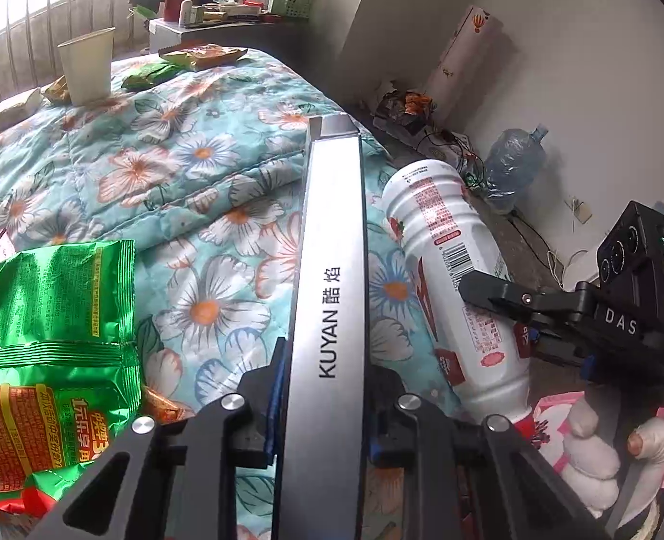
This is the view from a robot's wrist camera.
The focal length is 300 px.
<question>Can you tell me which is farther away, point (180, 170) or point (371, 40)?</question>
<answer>It's point (371, 40).</answer>
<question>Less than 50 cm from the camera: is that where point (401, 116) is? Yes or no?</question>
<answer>No.</answer>
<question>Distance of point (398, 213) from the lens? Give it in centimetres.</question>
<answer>Estimated at 19.1 cm.</answer>
